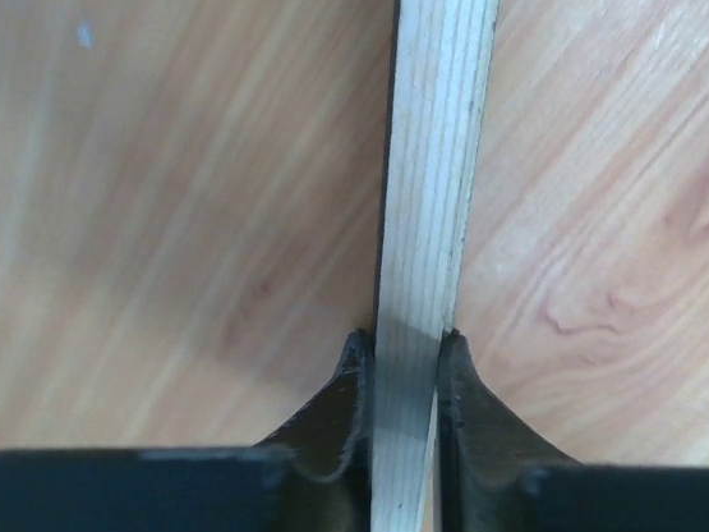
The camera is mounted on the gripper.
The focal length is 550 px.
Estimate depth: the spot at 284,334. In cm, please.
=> From the viewpoint of this photo, the spot at 284,334 is 15.0 cm away.
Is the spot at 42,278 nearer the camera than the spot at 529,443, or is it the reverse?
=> The nearer to the camera, of the spot at 42,278 and the spot at 529,443, is the spot at 529,443.
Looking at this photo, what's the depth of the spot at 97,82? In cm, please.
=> Relative to the camera, the spot at 97,82 sits at a depth of 12.2 cm.
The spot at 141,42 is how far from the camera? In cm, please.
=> The range from the camera to the spot at 141,42 is 11.8 cm.
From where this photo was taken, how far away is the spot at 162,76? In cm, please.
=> Along the camera's viewing axis, the spot at 162,76 is 12.1 cm out.
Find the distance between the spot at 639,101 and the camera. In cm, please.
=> The picture puts the spot at 639,101 at a depth of 12.0 cm.
